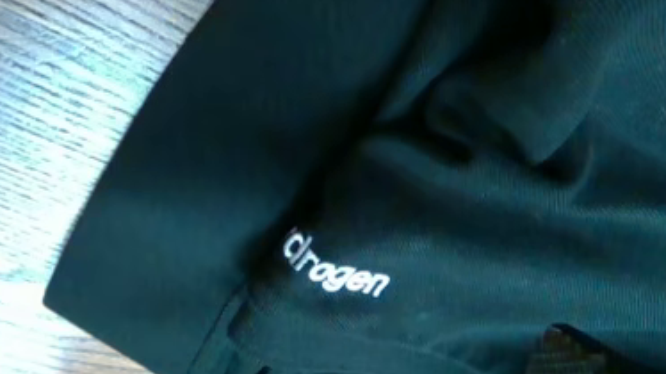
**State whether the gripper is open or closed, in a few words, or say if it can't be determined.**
Can't tell from this view

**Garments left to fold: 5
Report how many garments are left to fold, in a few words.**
5 garments

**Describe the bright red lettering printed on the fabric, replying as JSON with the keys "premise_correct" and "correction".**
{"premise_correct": false, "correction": "The lettering on the fabric is white, not bright red."}

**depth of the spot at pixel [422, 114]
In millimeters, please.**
Approximately 155 mm.

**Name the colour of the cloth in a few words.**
Very dark, blackish teal

